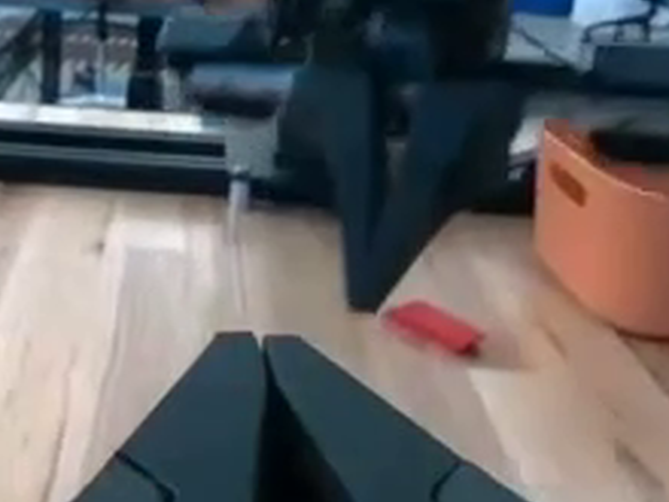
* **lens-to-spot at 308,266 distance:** 546 mm
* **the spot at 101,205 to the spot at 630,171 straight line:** 313 mm
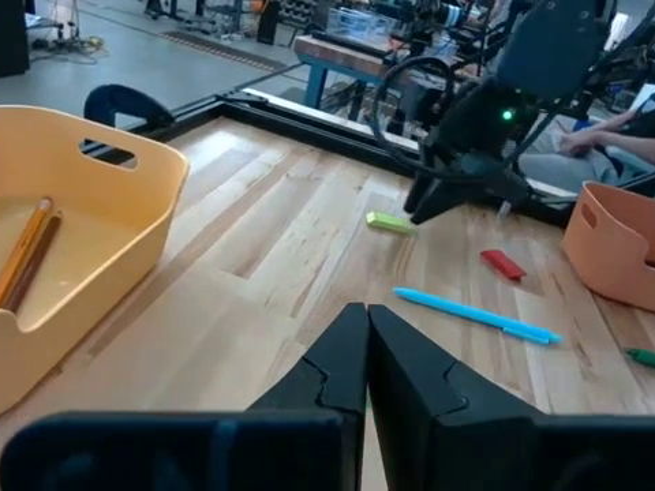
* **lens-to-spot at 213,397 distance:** 241 mm
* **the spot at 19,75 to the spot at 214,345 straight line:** 3432 mm
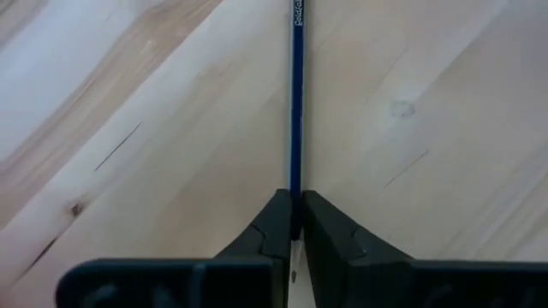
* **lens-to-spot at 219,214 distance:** 99 mm
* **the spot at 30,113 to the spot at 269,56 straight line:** 93 mm
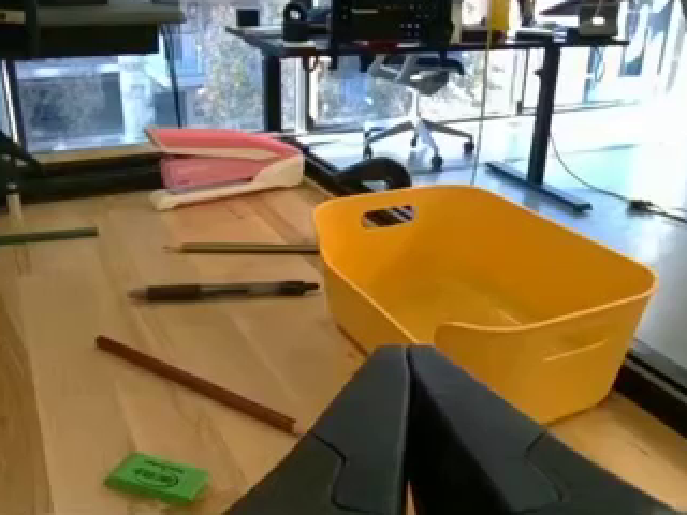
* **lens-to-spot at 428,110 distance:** 4013 mm
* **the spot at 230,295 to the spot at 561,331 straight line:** 273 mm
